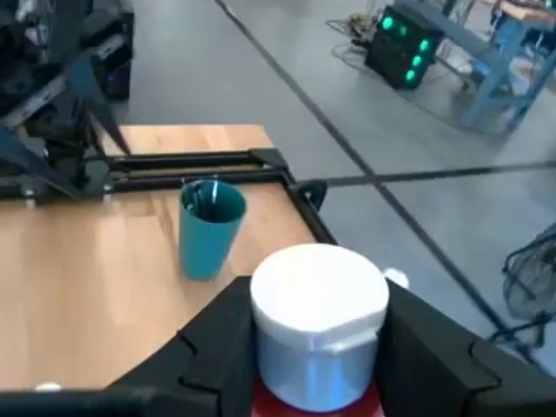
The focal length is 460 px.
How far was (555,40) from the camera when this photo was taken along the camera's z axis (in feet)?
10.94

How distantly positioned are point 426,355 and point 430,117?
3.55 m

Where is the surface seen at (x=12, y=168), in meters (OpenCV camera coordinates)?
(-0.203, -0.031, 0.348)

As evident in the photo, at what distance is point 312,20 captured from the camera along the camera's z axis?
4393 mm

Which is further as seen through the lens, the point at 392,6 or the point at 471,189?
the point at 392,6

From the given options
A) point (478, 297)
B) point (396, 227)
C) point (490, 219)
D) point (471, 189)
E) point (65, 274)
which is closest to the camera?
point (65, 274)

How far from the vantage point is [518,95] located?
345.4 centimetres

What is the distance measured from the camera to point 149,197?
739mm

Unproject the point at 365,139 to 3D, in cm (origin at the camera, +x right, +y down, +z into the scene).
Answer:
(54.1, -42.7, 288.0)

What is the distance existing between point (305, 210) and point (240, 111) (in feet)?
6.82

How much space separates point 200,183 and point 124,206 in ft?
0.58

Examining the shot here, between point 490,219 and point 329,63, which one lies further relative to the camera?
point 329,63

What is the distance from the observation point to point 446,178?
2761 mm

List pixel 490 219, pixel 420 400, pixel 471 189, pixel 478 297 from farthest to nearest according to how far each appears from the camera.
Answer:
1. pixel 471 189
2. pixel 490 219
3. pixel 478 297
4. pixel 420 400

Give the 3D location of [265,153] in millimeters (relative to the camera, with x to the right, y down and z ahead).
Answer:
(-23, -103, 877)

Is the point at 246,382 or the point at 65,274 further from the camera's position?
the point at 65,274

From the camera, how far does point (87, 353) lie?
0.52m

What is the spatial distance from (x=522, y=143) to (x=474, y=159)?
0.64 metres

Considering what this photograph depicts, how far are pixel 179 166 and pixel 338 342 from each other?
75.2 centimetres

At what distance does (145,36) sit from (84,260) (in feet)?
9.90

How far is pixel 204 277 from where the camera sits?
63.4 centimetres

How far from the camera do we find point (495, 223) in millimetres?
2511

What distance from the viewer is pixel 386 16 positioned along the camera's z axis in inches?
142.79
